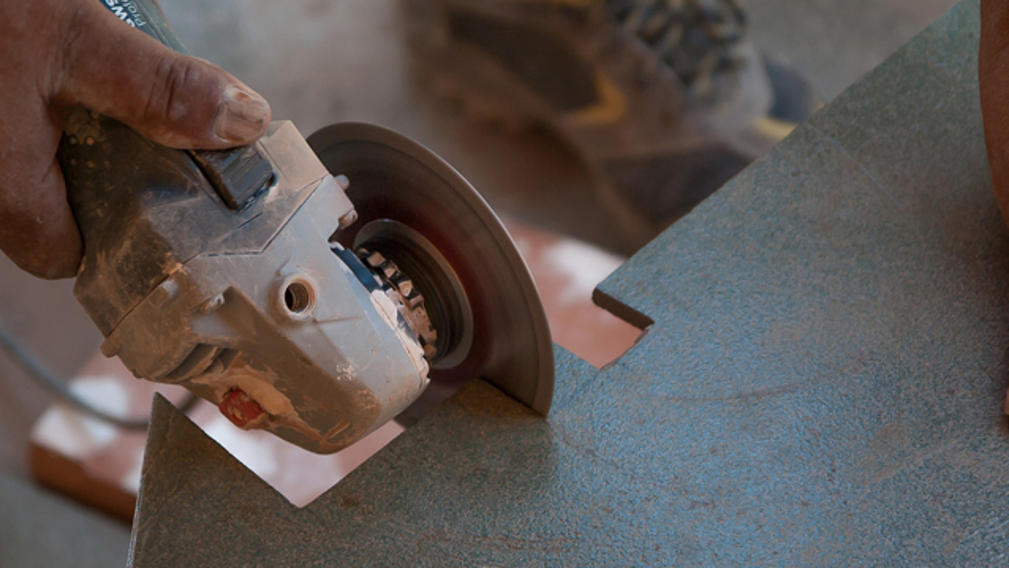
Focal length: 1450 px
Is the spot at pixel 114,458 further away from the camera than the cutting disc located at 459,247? yes
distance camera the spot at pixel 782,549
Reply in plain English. From the viewpoint of this photo, the spot at pixel 782,549 is 44.5 centimetres away.
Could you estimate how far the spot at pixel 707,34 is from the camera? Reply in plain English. The spot at pixel 707,34 is at a depth of 78.9 centimetres.
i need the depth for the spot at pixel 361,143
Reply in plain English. Along the camera's viewing axis, the spot at pixel 361,143 is 47.0 centimetres out.
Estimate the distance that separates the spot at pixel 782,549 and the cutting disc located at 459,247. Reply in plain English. Measured point to point, the spot at pixel 782,549 and the cutting disc located at 459,247 are 13.7 centimetres apart.
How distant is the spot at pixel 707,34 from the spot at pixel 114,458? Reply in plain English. The spot at pixel 114,458 and the spot at pixel 707,34 are 38.4 centimetres apart.
